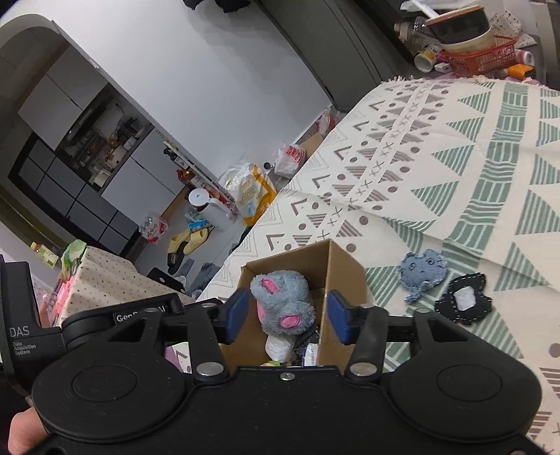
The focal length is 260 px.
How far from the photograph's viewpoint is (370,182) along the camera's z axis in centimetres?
43.5

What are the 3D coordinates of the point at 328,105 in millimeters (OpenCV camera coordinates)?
(269, -828, 1570)

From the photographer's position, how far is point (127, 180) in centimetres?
206.6

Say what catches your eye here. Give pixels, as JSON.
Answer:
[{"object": "orange basket", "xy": [483, 60]}]

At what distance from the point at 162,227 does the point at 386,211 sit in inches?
89.32

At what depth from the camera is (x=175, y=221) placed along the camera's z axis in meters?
2.228

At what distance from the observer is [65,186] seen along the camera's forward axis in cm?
203.4

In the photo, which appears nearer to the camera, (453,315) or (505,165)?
(453,315)

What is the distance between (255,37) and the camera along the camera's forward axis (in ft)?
3.836

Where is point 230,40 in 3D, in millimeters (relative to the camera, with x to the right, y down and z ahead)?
(-305, -1028, 1110)

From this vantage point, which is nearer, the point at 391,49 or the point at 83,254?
the point at 391,49

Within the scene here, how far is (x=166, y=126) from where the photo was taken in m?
1.129

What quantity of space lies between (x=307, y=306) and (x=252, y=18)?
1538 mm

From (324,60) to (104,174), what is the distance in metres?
2.067

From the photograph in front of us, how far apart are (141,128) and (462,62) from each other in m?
2.520

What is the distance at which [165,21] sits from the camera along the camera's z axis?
2.928ft

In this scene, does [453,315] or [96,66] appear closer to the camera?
[453,315]

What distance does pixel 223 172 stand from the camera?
128.3 cm
